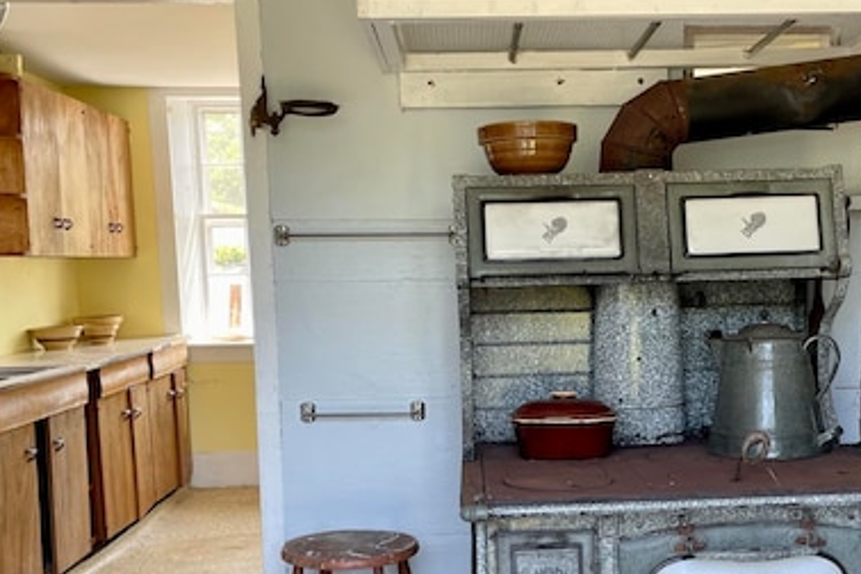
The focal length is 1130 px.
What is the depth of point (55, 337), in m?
5.35
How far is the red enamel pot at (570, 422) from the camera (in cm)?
246.3
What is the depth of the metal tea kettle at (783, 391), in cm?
241.6
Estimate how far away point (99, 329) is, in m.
5.71
